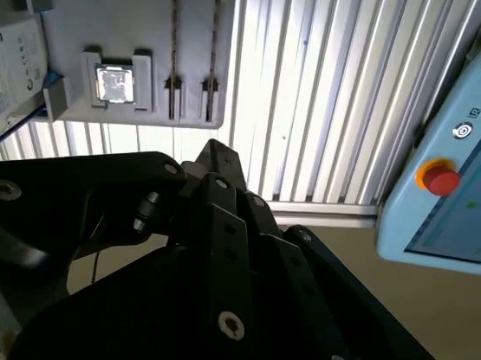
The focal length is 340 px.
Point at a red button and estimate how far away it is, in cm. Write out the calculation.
Pixel: (441, 180)
Edges: (430, 168), (452, 190)
Apparent span = sqrt((452 - 430)^2 + (190 - 168)^2) = 31 px
Physical span: about 2.9 cm
Depth = focal length * physical span / apparent span = 340 * 2.9 / 31 = 31.8 cm
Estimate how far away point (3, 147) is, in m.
0.384
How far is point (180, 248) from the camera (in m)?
0.088
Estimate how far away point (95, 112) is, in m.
0.351
